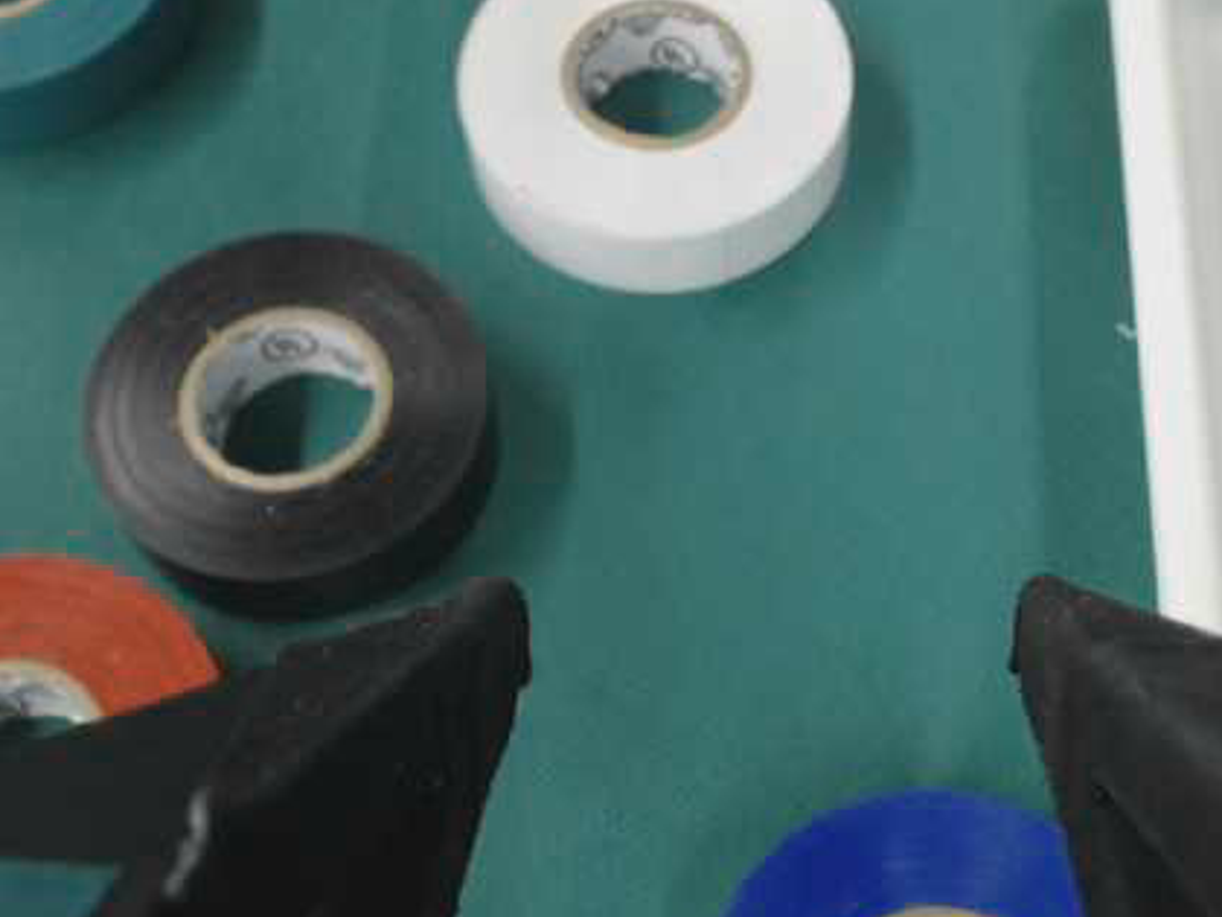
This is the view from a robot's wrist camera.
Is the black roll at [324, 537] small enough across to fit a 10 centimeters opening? yes
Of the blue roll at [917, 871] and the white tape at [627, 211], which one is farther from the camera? Looks like the white tape.
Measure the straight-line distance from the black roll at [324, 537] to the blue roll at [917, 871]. That's roughly 11.5 centimeters.
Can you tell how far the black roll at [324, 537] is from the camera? About 32.0 centimeters.
